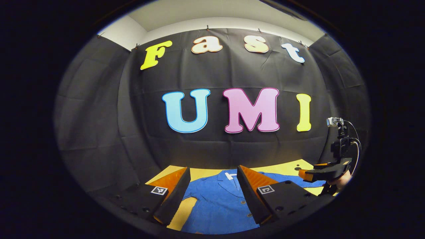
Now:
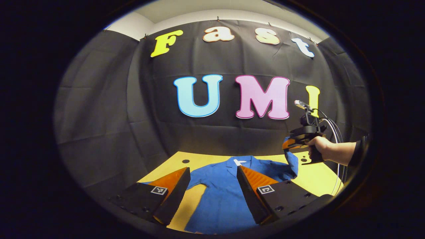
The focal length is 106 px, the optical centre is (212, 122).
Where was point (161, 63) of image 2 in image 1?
[150, 76]
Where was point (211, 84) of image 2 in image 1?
[199, 99]
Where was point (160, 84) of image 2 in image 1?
[149, 98]
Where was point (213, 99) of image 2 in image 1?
[201, 114]
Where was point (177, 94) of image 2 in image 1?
[165, 109]
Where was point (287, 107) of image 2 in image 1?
[277, 118]
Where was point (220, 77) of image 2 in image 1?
[208, 91]
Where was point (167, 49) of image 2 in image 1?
[156, 61]
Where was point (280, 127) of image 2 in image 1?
[270, 139]
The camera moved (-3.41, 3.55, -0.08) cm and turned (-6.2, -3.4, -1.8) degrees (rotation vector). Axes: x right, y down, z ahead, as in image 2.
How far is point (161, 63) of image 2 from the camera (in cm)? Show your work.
Same point in image 1: (150, 76)
Lens distortion: too large to triangulate
Depth ≈ 67.9 cm
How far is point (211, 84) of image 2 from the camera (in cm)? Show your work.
Same point in image 1: (199, 99)
Lens distortion: too large to triangulate
Depth ≈ 64.6 cm
